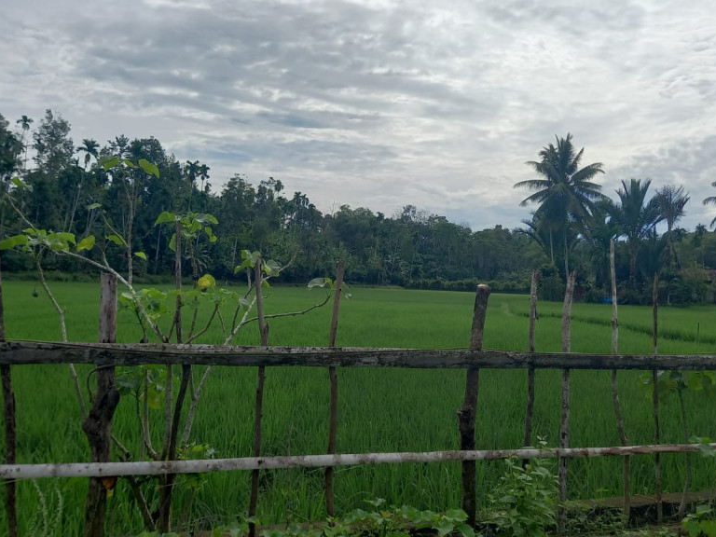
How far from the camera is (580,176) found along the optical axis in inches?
1439

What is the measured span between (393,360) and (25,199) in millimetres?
39961

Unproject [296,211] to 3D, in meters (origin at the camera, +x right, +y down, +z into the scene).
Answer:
(-6.58, -6.16, 56.41)

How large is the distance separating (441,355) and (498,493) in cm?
99

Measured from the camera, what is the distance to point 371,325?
11.4m

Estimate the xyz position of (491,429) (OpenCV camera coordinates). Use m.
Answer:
(0.99, 1.19, 3.94)

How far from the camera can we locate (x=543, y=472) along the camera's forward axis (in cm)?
214

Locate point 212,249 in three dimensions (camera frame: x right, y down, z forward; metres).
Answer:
(-9.56, -1.25, 34.21)

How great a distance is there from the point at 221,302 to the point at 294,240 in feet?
132

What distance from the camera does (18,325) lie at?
29.2 feet

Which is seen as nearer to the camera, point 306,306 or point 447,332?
point 447,332

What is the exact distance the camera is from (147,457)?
9.09ft

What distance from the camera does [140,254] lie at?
2358 millimetres

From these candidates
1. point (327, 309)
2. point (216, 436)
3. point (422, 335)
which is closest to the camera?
point (216, 436)

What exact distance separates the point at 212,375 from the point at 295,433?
1.93 metres

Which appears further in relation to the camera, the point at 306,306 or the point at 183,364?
the point at 306,306

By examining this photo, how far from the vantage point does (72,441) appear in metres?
3.27

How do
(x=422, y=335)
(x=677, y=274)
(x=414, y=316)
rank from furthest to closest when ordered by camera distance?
(x=677, y=274)
(x=414, y=316)
(x=422, y=335)

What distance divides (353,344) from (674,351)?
17.7 ft

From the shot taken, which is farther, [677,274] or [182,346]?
[677,274]

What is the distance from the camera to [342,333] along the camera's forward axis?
32.3 ft

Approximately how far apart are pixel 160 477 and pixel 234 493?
75cm

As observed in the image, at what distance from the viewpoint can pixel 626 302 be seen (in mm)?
29843
